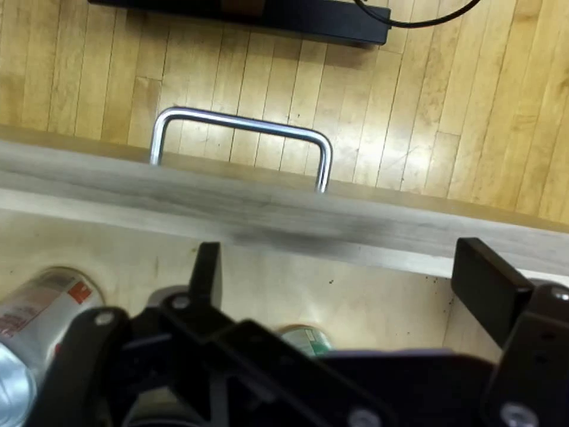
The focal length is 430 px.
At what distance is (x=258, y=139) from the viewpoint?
3.277 feet

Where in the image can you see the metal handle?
[240, 121]

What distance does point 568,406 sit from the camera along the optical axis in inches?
3.01

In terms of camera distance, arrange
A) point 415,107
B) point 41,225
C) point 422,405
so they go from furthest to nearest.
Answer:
point 415,107 > point 41,225 > point 422,405

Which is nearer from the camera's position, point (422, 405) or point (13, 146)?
point (422, 405)

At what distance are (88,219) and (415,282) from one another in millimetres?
225

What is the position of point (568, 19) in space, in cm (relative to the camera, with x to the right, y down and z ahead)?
(63.9, -43.9, 102.8)

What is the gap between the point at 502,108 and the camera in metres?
1.054

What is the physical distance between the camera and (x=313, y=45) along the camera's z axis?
99.2cm

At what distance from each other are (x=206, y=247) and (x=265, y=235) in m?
0.051

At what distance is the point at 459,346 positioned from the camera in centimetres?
28.9

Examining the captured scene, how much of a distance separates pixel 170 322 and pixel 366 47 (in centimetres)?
100.6

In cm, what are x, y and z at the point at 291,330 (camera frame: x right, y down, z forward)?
(0.4, 8.1, 30.2)

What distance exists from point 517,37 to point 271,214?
3.505 feet

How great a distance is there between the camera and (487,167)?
3.521 ft

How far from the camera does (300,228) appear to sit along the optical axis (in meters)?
0.197

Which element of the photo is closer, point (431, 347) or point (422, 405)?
point (422, 405)

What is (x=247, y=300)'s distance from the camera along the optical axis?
300 mm
